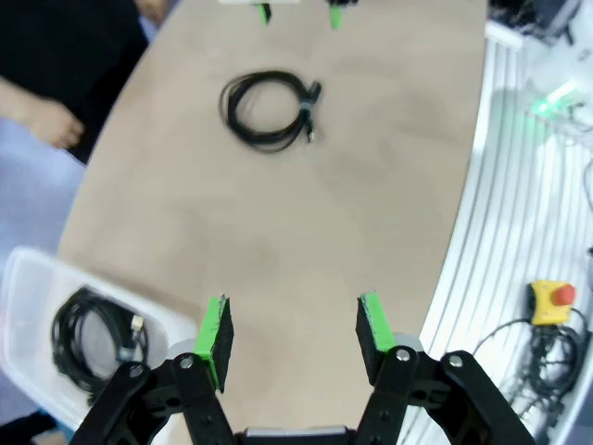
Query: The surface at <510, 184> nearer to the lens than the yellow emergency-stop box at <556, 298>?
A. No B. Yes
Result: A. No
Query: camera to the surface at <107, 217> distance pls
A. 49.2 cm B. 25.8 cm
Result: A. 49.2 cm
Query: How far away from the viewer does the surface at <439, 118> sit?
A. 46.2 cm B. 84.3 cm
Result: A. 46.2 cm
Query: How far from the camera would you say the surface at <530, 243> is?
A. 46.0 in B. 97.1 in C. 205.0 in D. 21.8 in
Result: D. 21.8 in
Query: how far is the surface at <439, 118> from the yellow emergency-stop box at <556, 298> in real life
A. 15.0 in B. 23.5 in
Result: A. 15.0 in
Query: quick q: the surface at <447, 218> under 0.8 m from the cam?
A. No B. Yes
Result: B. Yes
